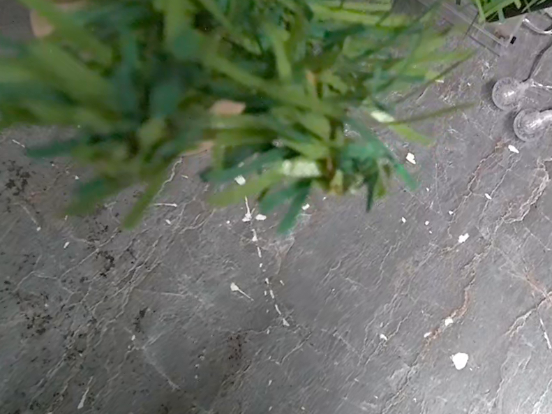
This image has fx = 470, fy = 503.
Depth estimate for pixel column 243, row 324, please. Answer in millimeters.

~214 millimeters.

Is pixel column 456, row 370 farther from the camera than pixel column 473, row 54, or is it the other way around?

Pixel column 473, row 54.

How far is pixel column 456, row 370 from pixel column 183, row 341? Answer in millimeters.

~119 millimeters.

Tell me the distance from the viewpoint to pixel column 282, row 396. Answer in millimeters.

~202 millimeters.

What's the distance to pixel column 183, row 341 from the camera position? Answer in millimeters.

~214 millimeters.

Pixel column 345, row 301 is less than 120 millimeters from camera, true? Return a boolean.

False

